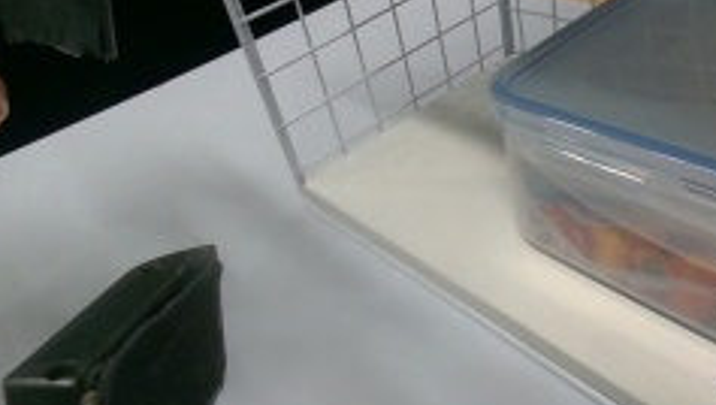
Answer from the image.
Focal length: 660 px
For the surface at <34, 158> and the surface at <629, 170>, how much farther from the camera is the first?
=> 27.4 cm
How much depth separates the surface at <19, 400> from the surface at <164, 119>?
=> 39.4 cm
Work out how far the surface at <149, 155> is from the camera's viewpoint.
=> 42.0 cm
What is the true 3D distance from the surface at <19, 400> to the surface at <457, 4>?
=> 48.3 cm
